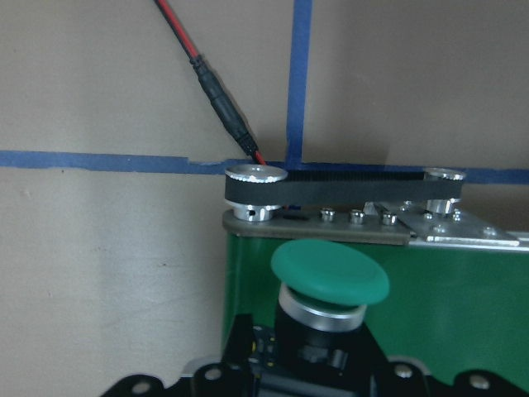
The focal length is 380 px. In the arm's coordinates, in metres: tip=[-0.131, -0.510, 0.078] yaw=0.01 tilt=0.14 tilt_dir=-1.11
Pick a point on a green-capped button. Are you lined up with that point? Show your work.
Green-capped button: pixel (329, 272)
Going straight down, the gripper lands at: (278, 256)
Error right in the picture ≈ 0.009 m
Error up in the picture ≈ 0.037 m, after correcting for the viewing angle (in raw pixels, the point is below the landing spot)
Picture right, in the arm's axes = (cos(yaw), sin(yaw)) = (cos(0.01), sin(0.01)) = (1.000, 0.010)
Picture up, in the arm's axes = (-sin(yaw), cos(yaw)) = (-0.010, 1.000)
Move = error right * picture right + error up * picture up = 0.009 * (1.000, 0.010) + 0.037 * (-0.010, 1.000) = (0.009, 0.037) m
Target = tip + move = (-0.131, -0.510) + (0.009, 0.037) = (-0.122, -0.473) m
Distance to move = sqrt(0.009^2 + 0.037^2) = 0.038 m
Lined up (within 0.02 m)? 0.038 >= 0.02, so no
